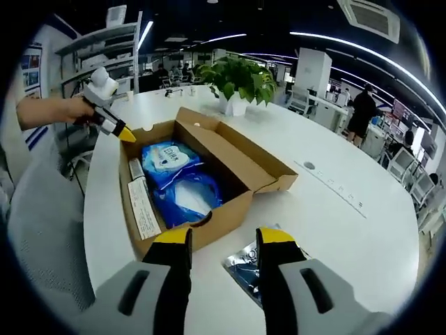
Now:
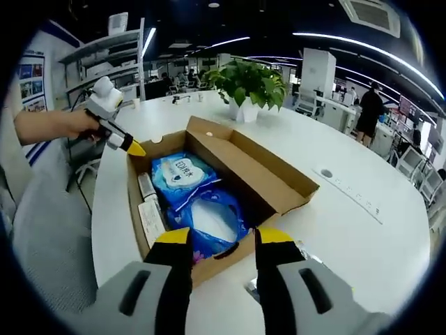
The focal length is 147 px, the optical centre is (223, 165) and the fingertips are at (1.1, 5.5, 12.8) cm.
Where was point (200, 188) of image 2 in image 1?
[184, 170]
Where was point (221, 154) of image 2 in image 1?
[207, 142]
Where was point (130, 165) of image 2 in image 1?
[123, 151]
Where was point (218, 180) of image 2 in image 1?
[201, 163]
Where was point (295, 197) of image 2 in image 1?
[268, 178]
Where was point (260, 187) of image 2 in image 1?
[238, 170]
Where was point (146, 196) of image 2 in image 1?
[136, 178]
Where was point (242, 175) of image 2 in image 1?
[224, 160]
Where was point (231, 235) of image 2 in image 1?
[208, 209]
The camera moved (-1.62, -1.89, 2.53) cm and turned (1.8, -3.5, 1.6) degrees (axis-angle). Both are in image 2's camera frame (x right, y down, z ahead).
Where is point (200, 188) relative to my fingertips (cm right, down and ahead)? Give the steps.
In image 1: (184, 170)
Lens distortion: small
Corrected for the turn = (184, 170) rotated by (-1.8, 3.5, -1.6) degrees = (194, 175)
Parallax in y = 175 - 188 = -13 px
Pixels from centre = 175 - 165 = 10 px
Depth = (focal length * move down - pixels from centre * move ahead) / parallax = (147 * (-1.89) - 10 * 2.53) / (-13) = (-277.83 - 25.3) / (-13) = -303.13 / (-13) = 23.3 cm
Right of the camera ≈ -3.6 cm
Down from the camera ≈ 3.8 cm
From the fingertips = (right, down, depth) - fingertips = (-3.6, 3.8, 23.3) - (1.1, 5.5, 12.8) = (-4.7, -1.7, 10.5) cm
If I closed now, would that point be between the fingertips? no
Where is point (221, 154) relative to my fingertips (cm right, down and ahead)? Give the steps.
In image 1: (207, 142)
Lens distortion: small
Corrected for the turn = (207, 142) rotated by (-1.8, 3.5, -1.6) degrees = (216, 147)
Parallax in y = 147 - 154 = -7 px, too small to triangulate
Estimated depth ≈ 28.4 cm
Right of the camera ≈ -0.3 cm
Down from the camera ≈ -2.0 cm
From the fingertips = (right, down, depth) - fingertips = (-0.3, -2.0, 28.4) - (1.1, 5.5, 12.8) = (-1.4, -7.5, 15.6) cm
If I closed now, would that point be between the fingertips? no
